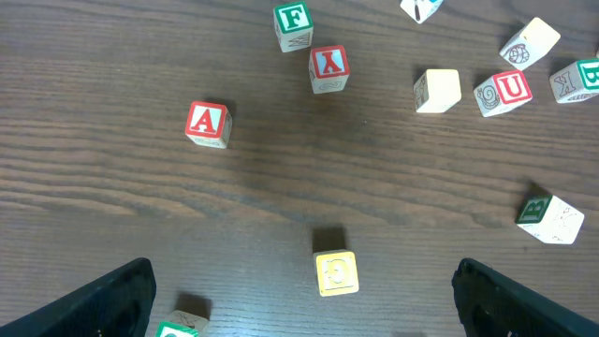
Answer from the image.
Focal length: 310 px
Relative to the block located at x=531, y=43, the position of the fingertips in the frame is lower.
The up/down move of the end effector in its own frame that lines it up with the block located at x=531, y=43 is 5.4 centimeters up.
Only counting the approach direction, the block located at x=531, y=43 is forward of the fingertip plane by 23.4 centimeters.
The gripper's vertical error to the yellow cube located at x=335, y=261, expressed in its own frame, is 9.4 centimeters down.
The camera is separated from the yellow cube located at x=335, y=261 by 23.3 centimeters.
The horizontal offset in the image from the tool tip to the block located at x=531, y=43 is 21.5 centimeters to the right.
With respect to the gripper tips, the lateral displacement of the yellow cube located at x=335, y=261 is 2.7 centimeters to the right.
